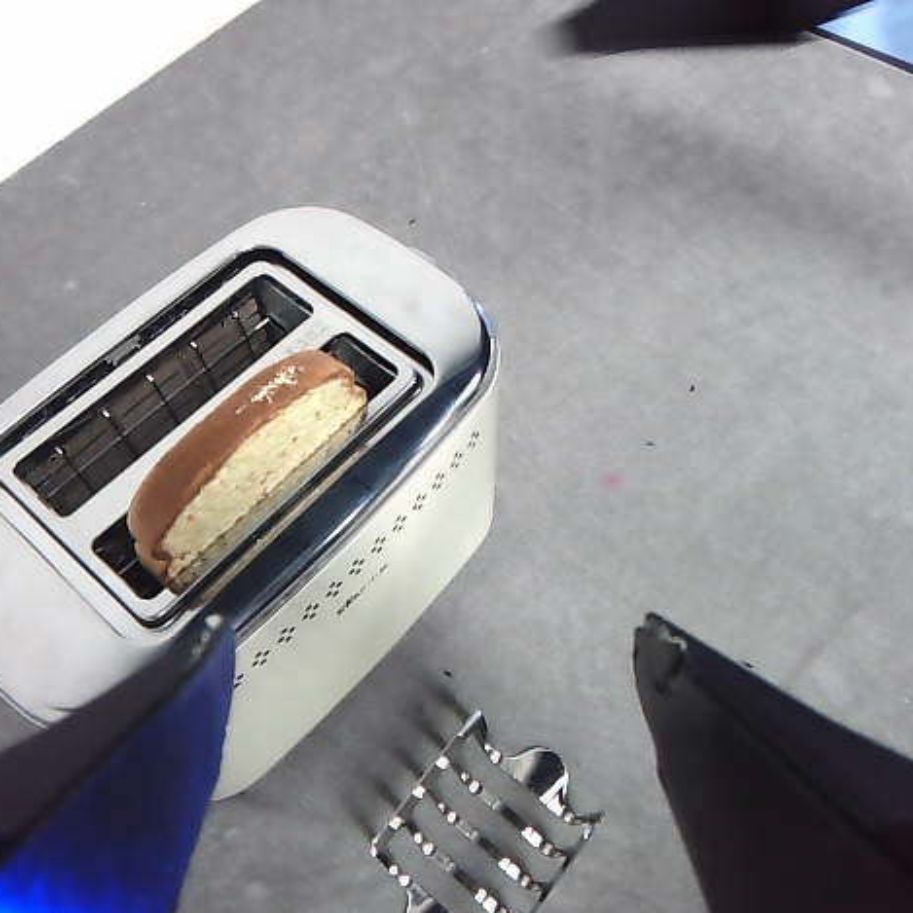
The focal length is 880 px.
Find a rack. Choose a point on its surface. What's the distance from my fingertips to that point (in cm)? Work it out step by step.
Where the fingertips would meet: pixel (436, 646), depth ≈ 13.3 cm
Rack: pixel (485, 828), depth ≈ 45.8 cm
Ahead = object depth - fingertip depth = 45.8 - 13.3 = 32.5 cm
Right of the fingertips ≈ 2.5 cm
Down from the fingertips ≈ 15.9 cm
Straight-line distance = √(ahead² + right² + down²) = √(32.5² + 2.5² + 15.9²) = 36.3 cm
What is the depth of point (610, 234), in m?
0.659
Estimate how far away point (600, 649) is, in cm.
50.3
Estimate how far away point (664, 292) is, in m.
0.629
